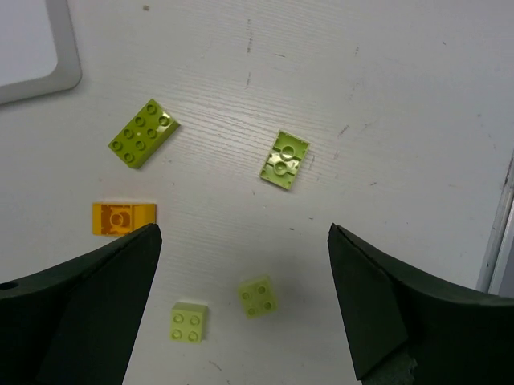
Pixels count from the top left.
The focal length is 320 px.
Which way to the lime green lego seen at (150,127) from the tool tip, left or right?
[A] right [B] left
B
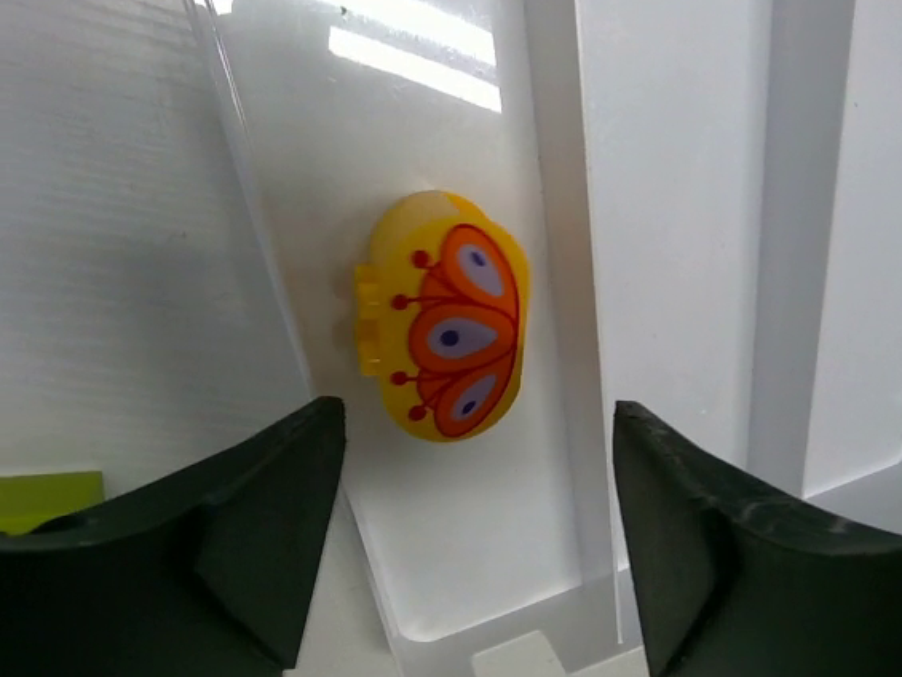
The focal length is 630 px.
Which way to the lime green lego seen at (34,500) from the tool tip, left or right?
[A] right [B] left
B
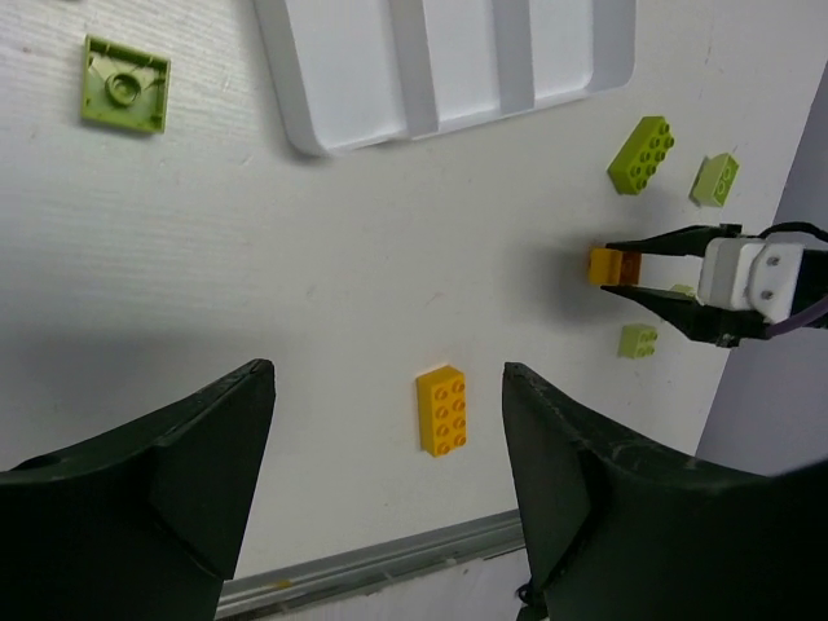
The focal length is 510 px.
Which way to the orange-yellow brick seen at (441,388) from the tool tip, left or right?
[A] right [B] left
A
